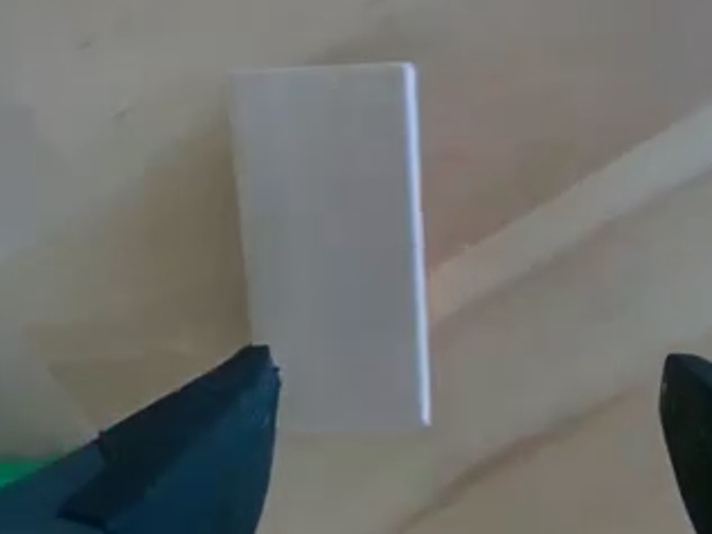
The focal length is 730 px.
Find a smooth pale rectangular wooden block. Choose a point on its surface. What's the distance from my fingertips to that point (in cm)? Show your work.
Where the fingertips would meet: at (471, 392), depth ≈ 11.0 cm
Smooth pale rectangular wooden block: at (323, 118), depth ≈ 11.8 cm
Ahead = object depth - fingertip depth = 11.8 - 11.0 = 0.8 cm
Right of the fingertips ≈ -2.3 cm
Down from the fingertips ≈ -4.3 cm
Straight-line distance = √(ahead² + right² + down²) = √(0.8² + (-2.3)² + (-4.3)²) = 4.9 cm
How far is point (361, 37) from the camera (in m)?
0.142
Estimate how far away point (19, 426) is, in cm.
15.3
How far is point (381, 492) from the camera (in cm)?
16.2
